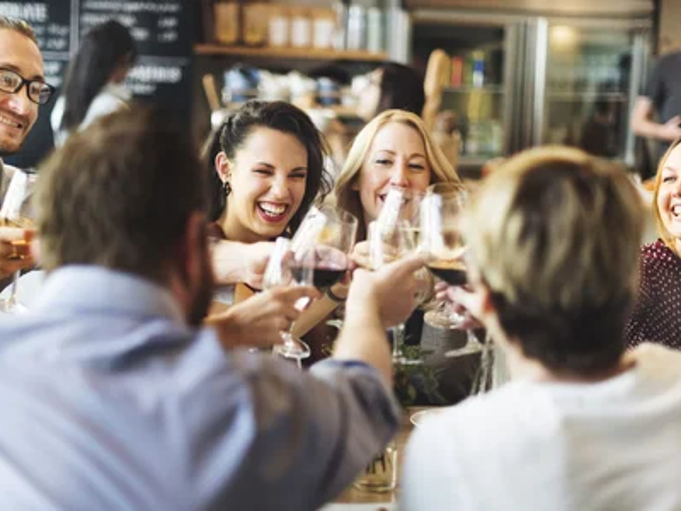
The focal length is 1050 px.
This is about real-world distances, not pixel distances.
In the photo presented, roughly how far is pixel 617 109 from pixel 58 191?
618cm

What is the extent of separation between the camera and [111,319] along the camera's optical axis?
1.06m

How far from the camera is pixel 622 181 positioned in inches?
48.7

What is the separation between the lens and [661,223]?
262 cm

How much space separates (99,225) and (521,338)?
0.51 m

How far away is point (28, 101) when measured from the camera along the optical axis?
7.95ft

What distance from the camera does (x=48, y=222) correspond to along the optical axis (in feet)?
3.74

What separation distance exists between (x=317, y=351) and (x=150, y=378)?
3.95 feet

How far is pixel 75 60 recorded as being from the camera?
4.01m

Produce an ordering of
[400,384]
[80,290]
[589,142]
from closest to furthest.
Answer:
1. [80,290]
2. [400,384]
3. [589,142]

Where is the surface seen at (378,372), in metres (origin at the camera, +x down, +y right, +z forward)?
(0.14, 0.05, 1.27)

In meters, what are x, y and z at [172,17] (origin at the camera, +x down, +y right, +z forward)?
(-1.31, -0.93, 5.79)

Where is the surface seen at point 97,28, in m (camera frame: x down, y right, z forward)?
(-0.86, -0.92, 3.96)

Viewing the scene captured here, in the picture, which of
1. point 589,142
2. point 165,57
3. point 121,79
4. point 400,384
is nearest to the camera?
point 400,384

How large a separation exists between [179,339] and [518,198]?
42 centimetres

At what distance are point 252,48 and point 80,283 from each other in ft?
16.9

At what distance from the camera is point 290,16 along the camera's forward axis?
6.11 m

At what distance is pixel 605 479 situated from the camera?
3.85 feet

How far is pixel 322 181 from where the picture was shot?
108 inches

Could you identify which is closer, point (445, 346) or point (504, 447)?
point (504, 447)

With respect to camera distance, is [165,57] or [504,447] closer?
[504,447]

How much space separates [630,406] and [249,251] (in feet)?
3.40

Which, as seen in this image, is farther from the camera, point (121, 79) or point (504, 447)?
point (121, 79)
